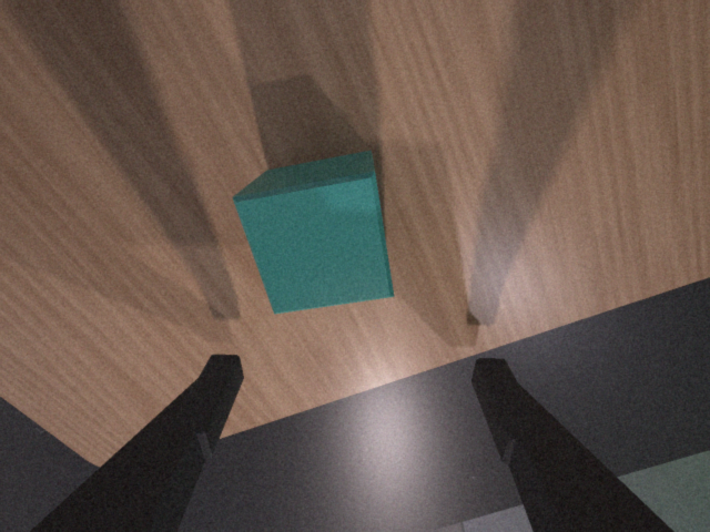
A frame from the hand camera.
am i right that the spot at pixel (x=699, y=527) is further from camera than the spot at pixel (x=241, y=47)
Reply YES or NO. YES.
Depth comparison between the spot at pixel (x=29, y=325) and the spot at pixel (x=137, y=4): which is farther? The spot at pixel (x=29, y=325).
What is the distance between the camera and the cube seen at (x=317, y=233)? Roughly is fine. Approximately 62 millimeters.
